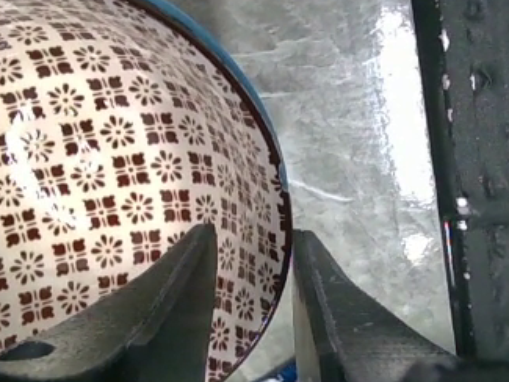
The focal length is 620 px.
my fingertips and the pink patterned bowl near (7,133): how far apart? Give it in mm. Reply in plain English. Around 85 mm to the pink patterned bowl.
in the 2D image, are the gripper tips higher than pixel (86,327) Yes.
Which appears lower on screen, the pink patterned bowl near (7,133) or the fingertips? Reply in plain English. The fingertips are lower in the picture.
